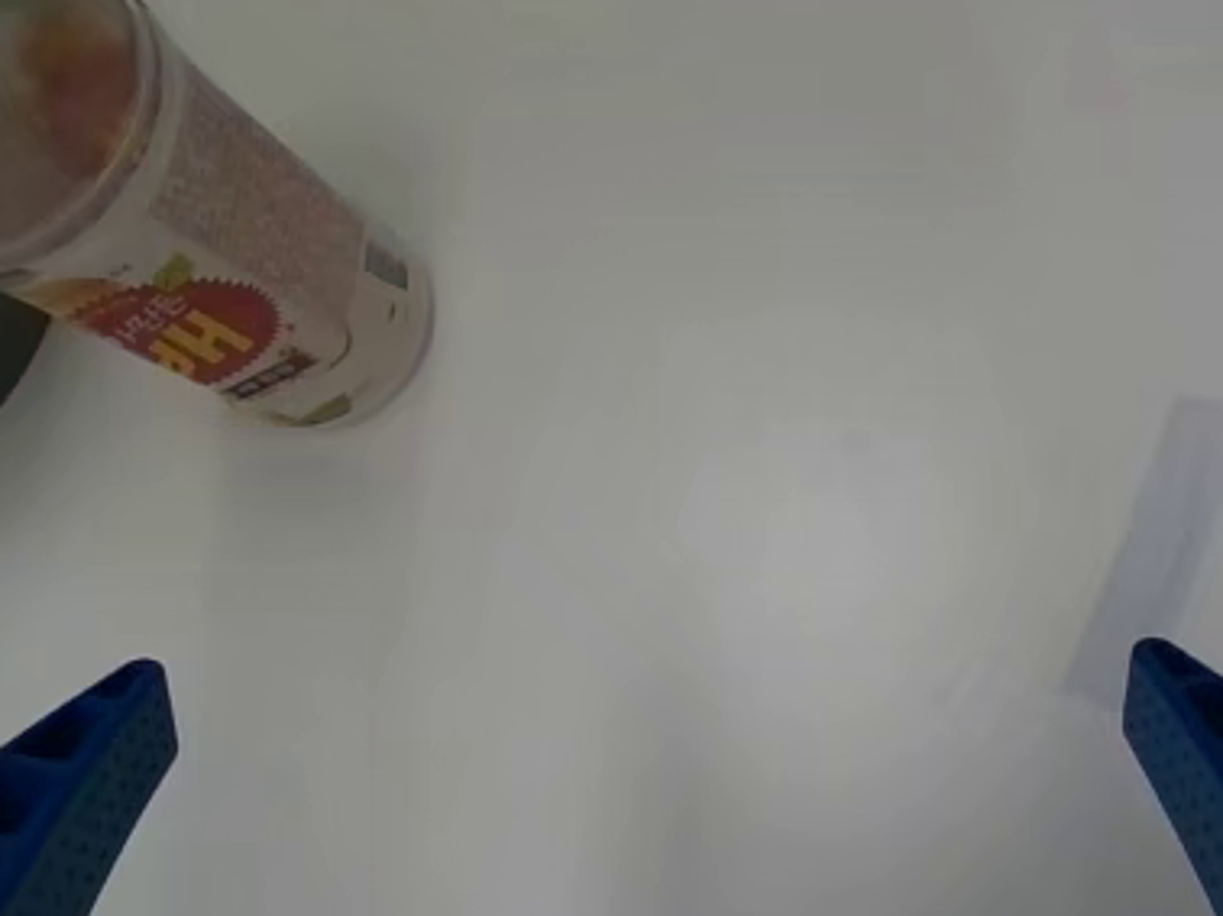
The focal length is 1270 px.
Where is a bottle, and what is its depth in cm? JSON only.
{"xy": [37, 124], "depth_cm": 22.9}
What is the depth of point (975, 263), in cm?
34.8
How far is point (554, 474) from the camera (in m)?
0.36
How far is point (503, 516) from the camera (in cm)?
35.8
